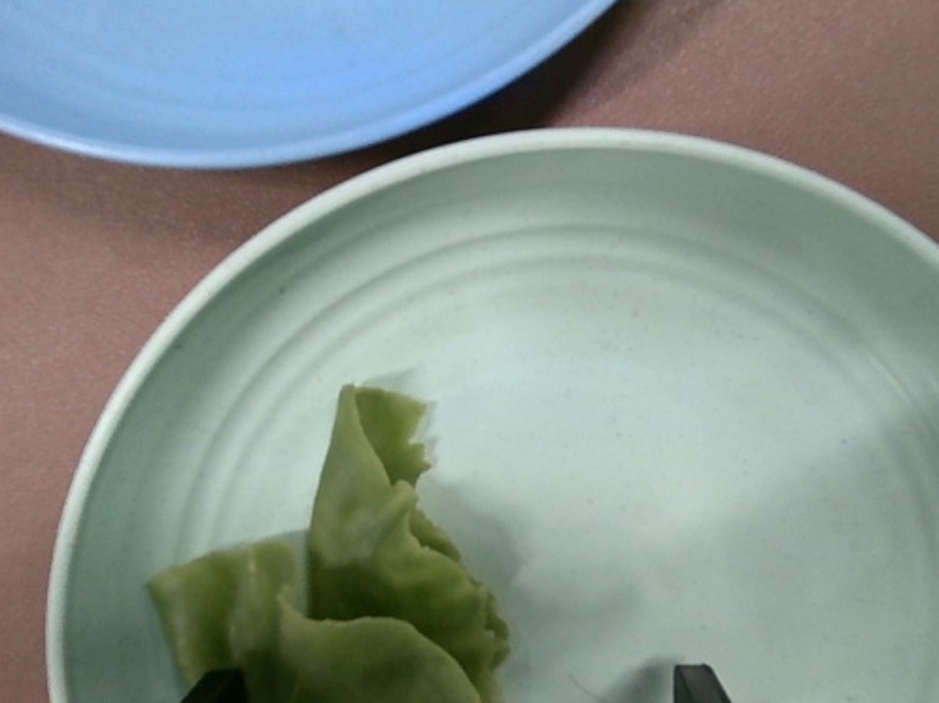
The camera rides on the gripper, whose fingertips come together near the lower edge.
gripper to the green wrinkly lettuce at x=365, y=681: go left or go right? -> Left.
